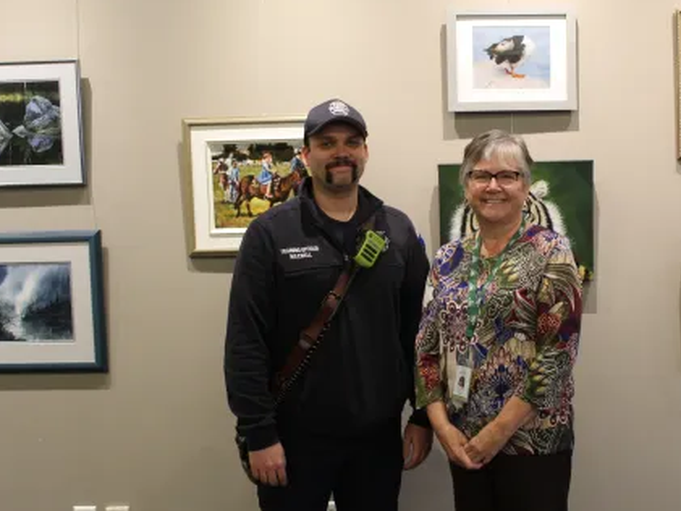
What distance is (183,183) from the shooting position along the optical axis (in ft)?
6.14

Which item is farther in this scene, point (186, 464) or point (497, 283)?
point (186, 464)

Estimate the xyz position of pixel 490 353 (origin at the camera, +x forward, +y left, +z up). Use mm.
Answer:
(1255, -328, -212)

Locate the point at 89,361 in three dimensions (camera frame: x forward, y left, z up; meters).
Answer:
(1.94, 0.78, -0.33)

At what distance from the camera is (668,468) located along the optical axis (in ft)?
5.84

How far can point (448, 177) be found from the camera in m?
1.76

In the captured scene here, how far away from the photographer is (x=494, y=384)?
4.12 ft

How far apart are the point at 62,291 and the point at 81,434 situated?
463 mm

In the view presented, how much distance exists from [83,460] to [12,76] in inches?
48.2

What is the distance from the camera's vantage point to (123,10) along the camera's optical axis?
6.08 feet

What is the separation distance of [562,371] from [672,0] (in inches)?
49.0

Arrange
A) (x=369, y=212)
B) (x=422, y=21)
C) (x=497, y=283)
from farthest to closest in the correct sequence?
1. (x=422, y=21)
2. (x=369, y=212)
3. (x=497, y=283)

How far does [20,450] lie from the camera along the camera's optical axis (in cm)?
201

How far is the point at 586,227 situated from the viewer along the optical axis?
1718 millimetres

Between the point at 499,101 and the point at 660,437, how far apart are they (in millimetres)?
1166

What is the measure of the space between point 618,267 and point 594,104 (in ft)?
1.67

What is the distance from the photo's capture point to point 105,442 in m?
1.98

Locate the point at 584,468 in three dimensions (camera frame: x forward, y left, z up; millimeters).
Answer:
(1806, -771, -670)

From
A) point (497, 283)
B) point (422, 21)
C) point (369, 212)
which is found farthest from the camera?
point (422, 21)

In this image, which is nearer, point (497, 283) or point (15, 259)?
point (497, 283)

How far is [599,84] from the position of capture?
1.71 m

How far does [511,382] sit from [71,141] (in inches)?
58.7
